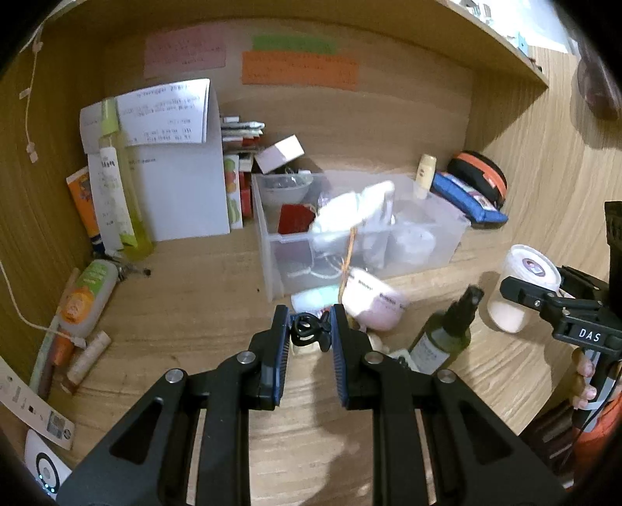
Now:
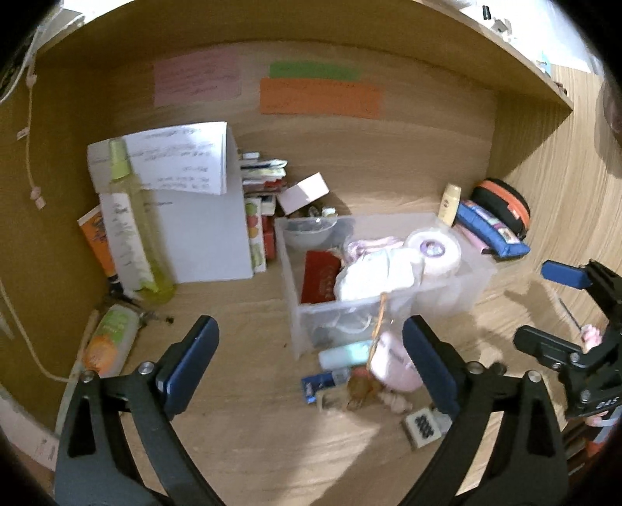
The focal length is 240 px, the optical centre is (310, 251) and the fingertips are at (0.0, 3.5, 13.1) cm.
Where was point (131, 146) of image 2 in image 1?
[122, 105]
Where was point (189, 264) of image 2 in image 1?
[168, 221]
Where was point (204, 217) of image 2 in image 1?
[185, 172]
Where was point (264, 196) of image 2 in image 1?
[242, 154]
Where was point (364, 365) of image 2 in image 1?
[336, 302]
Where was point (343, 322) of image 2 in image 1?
[317, 268]
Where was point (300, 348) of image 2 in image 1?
[272, 289]
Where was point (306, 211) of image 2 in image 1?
[282, 171]
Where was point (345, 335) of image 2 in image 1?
[318, 280]
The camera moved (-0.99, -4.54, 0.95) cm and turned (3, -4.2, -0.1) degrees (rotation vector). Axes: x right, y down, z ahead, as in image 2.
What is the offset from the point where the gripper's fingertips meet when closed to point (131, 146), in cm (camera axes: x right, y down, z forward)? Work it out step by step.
Same point in image 1: (122, 105)
Lens distortion: too large to triangulate
Depth by eye ≈ 18.3 cm
Right of the camera ≈ -18.9 cm
Down from the camera ≈ -11.1 cm
Offset = (right, down, depth) − fingertips = (-18.9, -11.1, 18.3) − (0.0, 3.5, 13.1) = (-18.9, -14.6, 5.2) cm
Would the fingertips close on that exact spot? no
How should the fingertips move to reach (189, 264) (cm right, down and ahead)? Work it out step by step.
Same point in image 1: (168, 221)
Lens distortion: too large to triangulate
Depth by eye ≈ 29.9 cm
Right of the camera ≈ -16.6 cm
Down from the camera ≈ 1.8 cm
Offset = (right, down, depth) − fingertips = (-16.6, 1.8, 29.9) − (0.0, 3.5, 13.1) = (-16.6, -1.7, 16.8) cm
Would the fingertips close on that exact spot? no
